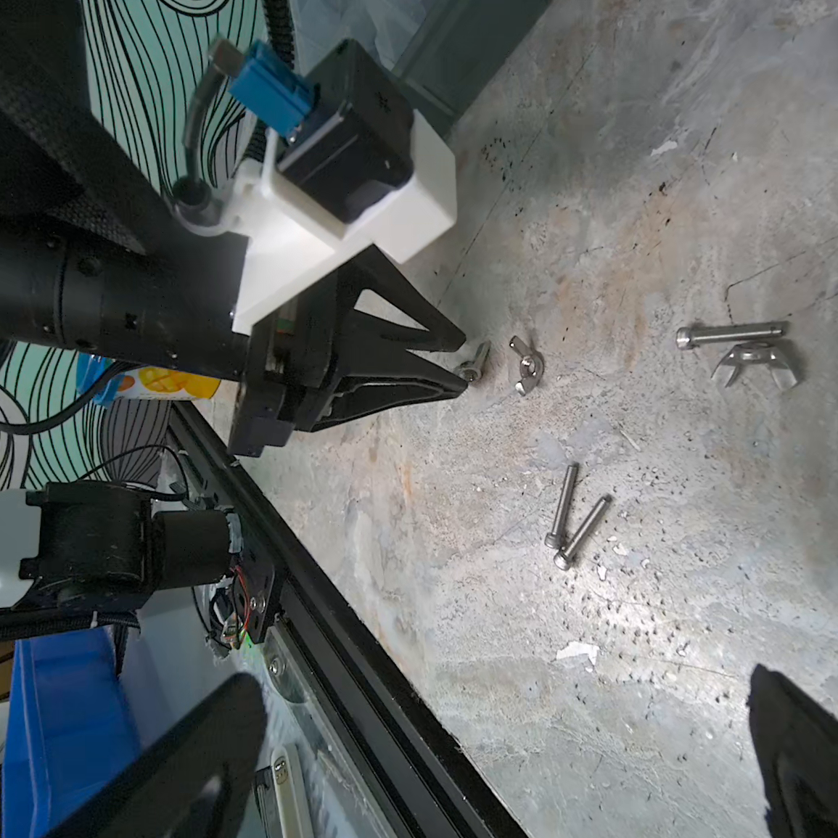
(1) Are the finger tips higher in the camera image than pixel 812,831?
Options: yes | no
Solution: yes
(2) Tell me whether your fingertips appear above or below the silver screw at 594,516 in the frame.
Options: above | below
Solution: below
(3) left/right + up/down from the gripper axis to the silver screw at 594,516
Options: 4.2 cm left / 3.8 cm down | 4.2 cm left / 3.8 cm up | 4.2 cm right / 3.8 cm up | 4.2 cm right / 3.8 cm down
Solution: 4.2 cm right / 3.8 cm down
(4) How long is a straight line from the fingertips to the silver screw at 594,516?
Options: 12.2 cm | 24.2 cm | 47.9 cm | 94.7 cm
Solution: 12.2 cm
